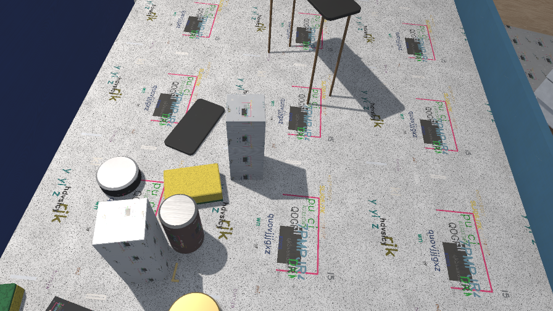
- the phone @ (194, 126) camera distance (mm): 891
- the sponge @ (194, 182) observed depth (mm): 769
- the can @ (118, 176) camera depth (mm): 770
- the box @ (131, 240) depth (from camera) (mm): 535
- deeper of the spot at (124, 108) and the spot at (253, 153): spot at (124, 108)
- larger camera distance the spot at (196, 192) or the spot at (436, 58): spot at (436, 58)
